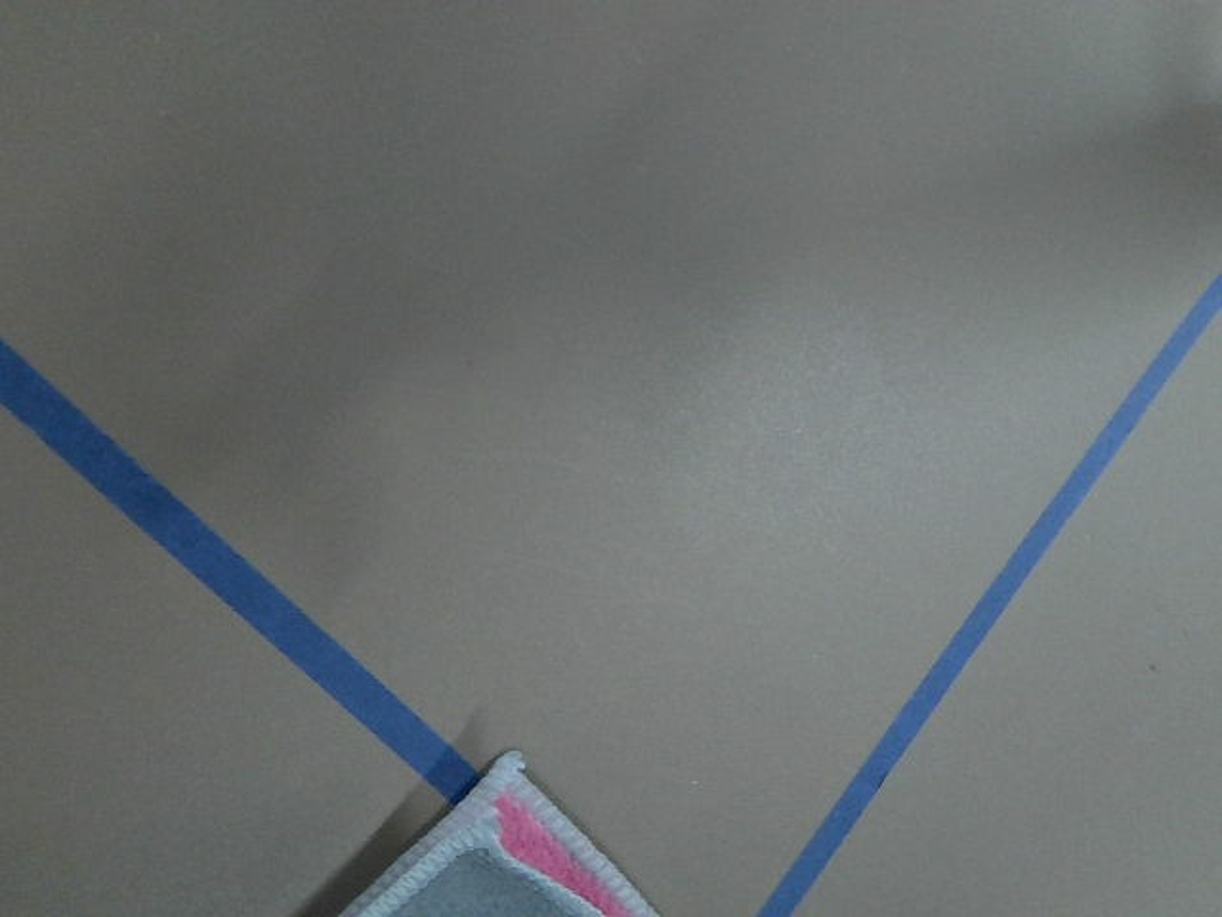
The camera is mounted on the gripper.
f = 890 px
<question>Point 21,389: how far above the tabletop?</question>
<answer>0.0 centimetres</answer>
